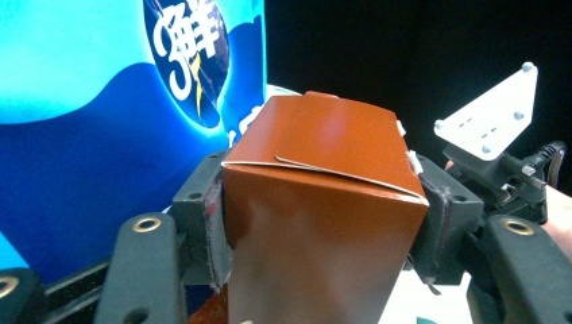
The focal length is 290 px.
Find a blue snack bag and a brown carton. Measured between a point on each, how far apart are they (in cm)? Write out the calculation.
Blue snack bag: pixel (134, 76), depth ≈ 8.0 cm
Brown carton: pixel (327, 201), depth ≈ 7.6 cm
Offset across the image ≈ 6.2 cm
Depth offset = 8.0 − 7.6 = 0.4 cm
Distance = √(offset across the image² + depth offset²) = √(6.2² + 0.4²) = 6.2 cm
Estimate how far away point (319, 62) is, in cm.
98.5
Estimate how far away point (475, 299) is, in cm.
6.7
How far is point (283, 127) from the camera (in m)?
0.100
